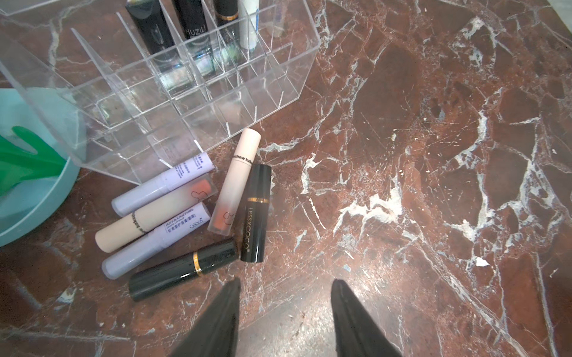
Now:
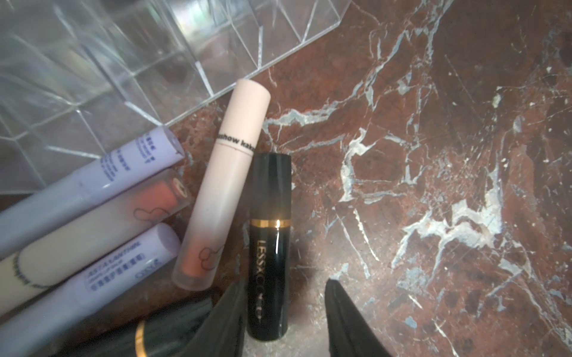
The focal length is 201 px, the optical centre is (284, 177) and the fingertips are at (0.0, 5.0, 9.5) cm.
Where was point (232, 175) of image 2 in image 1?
[241, 176]
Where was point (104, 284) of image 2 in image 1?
[174, 229]
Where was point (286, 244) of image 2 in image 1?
[266, 212]
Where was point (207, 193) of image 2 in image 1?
[227, 185]
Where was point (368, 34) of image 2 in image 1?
[315, 102]
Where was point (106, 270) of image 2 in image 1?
[175, 222]
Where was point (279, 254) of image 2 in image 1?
[264, 216]
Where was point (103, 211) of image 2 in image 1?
[176, 193]
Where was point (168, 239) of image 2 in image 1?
[206, 209]
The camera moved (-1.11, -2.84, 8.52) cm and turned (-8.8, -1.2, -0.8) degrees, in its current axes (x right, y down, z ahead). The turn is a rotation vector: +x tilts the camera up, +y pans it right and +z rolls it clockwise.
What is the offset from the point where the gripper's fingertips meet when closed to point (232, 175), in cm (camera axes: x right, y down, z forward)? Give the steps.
Same point in image 1: (241, 176)
Lens distortion: small
With the camera's turn undone = (241, 176) rotated by (8.8, 1.2, 0.8) degrees = (245, 144)
Disparity in y = 144 - 175 = -31 px
Pixels from centre = 144 - 177 = -33 px
Depth = (focal length * move down - pixels from centre * move ahead) / disparity = (201 * (-2.84) - (-33) * 8.52) / (-31) = (-570.84 - (-281.16)) / (-31) = -289.68 / (-31) = 9.3 cm
Right of the camera = (x - centre x) * depth / focal length = (232 - 284) * 9.3 / 201 = -2.4 cm
Down from the camera = (y - centre y) * depth / focal length = (175 - 177) * 9.3 / 201 = -0.1 cm
From the fingertips = (right, down, depth) - fingertips = (-2.4, -0.1, 9.3) - (0.0, 5.0, 9.5) = (-2.4, -5.1, -0.2) cm
Would closing now pinch that exact spot? no
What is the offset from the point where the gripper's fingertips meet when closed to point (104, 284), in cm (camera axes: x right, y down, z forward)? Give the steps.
Same point in image 1: (174, 229)
Lens distortion: small
With the camera's turn undone = (174, 229) rotated by (8.8, 1.2, 0.8) degrees = (182, 195)
Disparity in y = 195 - 284 = -89 px
Pixels from centre = 195 - 177 = 18 px
Depth = (focal length * move down - pixels from centre * move ahead) / disparity = (201 * (-2.84) - 18 * 8.52) / (-89) = (-570.84 - 153.36) / (-89) = -724.2 / (-89) = 8.1 cm
Right of the camera: about -7.3 cm
Down from the camera: about 4.1 cm
From the fingertips = (right, down, depth) - fingertips = (-7.3, 4.1, 8.1) - (0.0, 5.0, 9.5) = (-7.3, -0.9, -1.4) cm
Would closing now pinch that exact spot? no
